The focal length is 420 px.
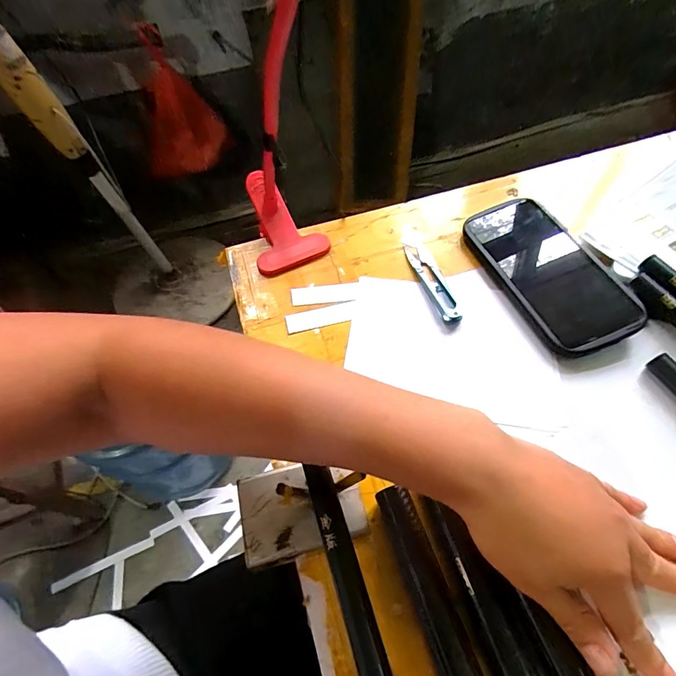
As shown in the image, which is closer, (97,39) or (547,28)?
(97,39)

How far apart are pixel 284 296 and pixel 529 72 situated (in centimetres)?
149.8

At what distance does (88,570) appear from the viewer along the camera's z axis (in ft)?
3.00

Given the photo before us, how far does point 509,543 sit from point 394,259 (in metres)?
0.27

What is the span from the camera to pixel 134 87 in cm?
109.4

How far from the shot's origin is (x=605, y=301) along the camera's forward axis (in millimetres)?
339

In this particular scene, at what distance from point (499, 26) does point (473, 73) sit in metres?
0.14

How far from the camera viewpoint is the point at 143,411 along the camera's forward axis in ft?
0.73

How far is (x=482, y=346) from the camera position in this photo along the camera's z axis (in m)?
0.35

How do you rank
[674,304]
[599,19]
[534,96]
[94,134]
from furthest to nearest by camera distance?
1. [534,96]
2. [599,19]
3. [94,134]
4. [674,304]

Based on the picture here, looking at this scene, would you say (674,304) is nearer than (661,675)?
No

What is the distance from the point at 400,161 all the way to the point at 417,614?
1323 millimetres

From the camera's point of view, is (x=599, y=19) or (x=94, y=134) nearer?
(x=94, y=134)

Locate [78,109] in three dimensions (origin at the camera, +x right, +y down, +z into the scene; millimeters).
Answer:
(-659, -582, 1068)

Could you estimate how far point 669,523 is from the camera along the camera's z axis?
0.27 metres

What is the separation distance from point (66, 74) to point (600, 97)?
167.0 centimetres

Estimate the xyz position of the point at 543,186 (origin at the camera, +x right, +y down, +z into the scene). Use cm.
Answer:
(22.0, -16.2, 44.9)

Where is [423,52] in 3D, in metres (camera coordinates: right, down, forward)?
(0.253, -0.839, 1.236)

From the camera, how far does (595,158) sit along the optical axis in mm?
457

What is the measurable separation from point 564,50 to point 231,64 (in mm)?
1067

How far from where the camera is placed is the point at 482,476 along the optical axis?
200 mm

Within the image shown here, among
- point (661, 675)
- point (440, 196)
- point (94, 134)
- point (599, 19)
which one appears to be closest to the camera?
point (661, 675)

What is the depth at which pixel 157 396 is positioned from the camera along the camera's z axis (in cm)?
21.8
